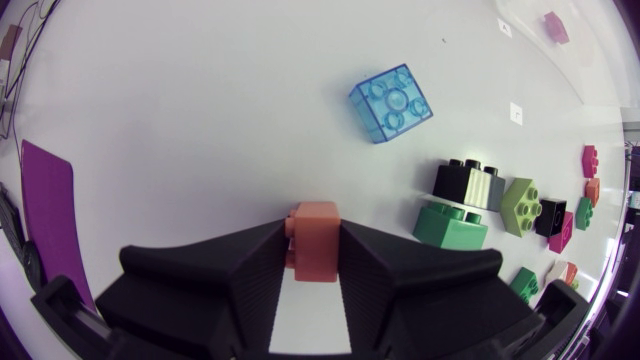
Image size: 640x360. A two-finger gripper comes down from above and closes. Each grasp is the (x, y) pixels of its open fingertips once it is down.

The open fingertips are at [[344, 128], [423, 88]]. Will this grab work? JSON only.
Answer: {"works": true}

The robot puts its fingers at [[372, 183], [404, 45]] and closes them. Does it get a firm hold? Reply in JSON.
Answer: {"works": true}

